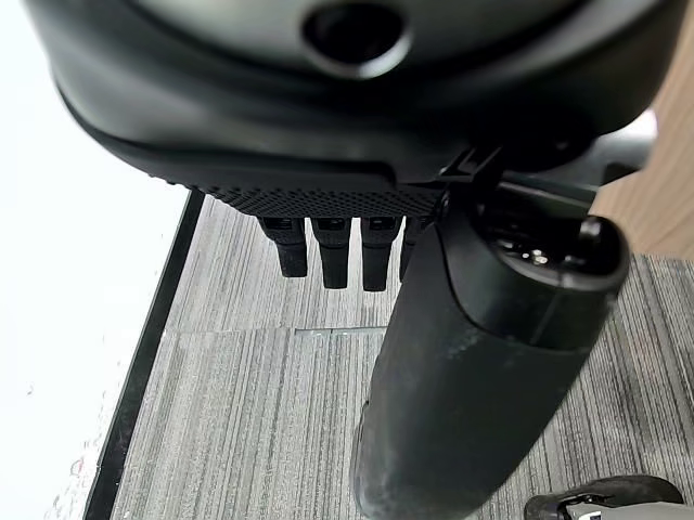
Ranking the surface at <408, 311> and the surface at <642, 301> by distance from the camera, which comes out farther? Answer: surface at <642, 301>
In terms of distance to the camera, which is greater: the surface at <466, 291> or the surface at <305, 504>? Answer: surface at <305, 504>
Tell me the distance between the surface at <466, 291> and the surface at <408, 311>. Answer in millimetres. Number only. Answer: 15
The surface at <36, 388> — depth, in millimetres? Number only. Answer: 429
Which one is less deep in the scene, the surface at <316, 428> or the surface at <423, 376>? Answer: surface at <423, 376>
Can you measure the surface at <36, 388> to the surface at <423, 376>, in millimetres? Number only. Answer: 589
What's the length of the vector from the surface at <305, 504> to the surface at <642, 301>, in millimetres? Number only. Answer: 549
